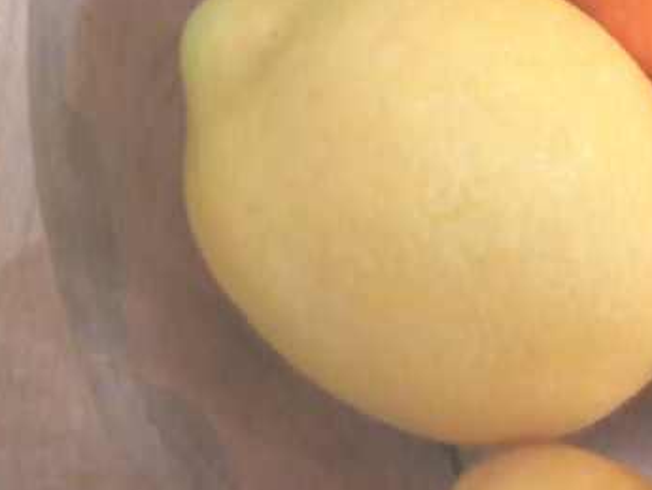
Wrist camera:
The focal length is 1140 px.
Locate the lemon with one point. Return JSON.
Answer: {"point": [437, 190]}
